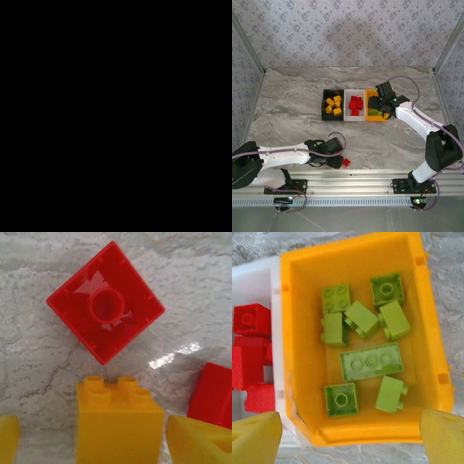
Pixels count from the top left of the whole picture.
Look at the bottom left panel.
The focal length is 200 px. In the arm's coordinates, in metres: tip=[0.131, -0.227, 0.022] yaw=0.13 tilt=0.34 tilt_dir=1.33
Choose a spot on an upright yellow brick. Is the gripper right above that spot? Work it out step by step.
Upright yellow brick: pixel (120, 427)
Where the gripper would land: (92, 426)
Gap right in the image ≈ 0.007 m
Gap up in the image ≈ 0.010 m
Image right, in the arm's axes = (cos(yaw), sin(yaw)) = (cos(0.13), sin(0.13)) = (0.992, 0.130)
Image up, in the arm's axes = (-sin(yaw), cos(yaw)) = (-0.130, 0.992)
Move = gap right × image right + gap up × image up = 0.007 × (0.992, 0.130) + 0.010 × (-0.130, 0.992) = (0.006, 0.011) m
Goal = tip + move = (0.131, -0.227) + (0.006, 0.011) = (0.137, -0.216) m
Distance to move = √(0.006² + 0.011²) = 0.013 m
Lined up (within 0.02 m)? 0.013 < 0.02, so yes
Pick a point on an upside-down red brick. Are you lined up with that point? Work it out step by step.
Upside-down red brick: pixel (106, 302)
Where the gripper would land: (92, 426)
Gap right in the image ≈ 0.004 m
Gap up in the image ≈ 0.056 m
Image right, in the arm's axes = (cos(yaw), sin(yaw)) = (cos(0.13), sin(0.13)) = (0.992, 0.130)
Image up, in the arm's axes = (-sin(yaw), cos(yaw)) = (-0.130, 0.992)
Move = gap right × image right + gap up × image up = 0.004 × (0.992, 0.130) + 0.056 × (-0.130, 0.992) = (-0.003, 0.056) m
Goal = tip + move = (0.131, -0.227) + (-0.003, 0.056) = (0.128, -0.171) m
Distance to move = √((-0.003)² + 0.056²) = 0.056 m
Lined up (within 0.02 m)? 0.056 ≥ 0.02, so no
